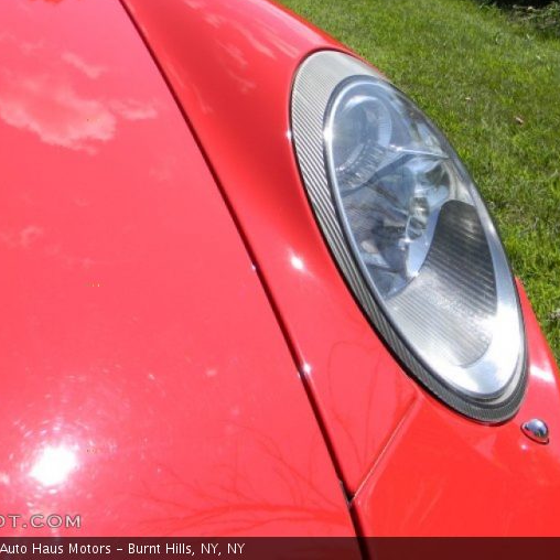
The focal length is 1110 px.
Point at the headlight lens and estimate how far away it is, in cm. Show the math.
Pixel: (411, 234)
Endpoints: (315, 55), (507, 416)
Size in pixels = √((507 − 315)² + (416 − 55)²) = 409 px
Real size ≈ 31.0 cm
Depth = focal length × real size / size in pixels = 1110 × 31.0 / 409 = 84.1 cm
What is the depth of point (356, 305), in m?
0.756
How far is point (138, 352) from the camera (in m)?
0.654
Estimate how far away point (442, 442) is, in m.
0.715
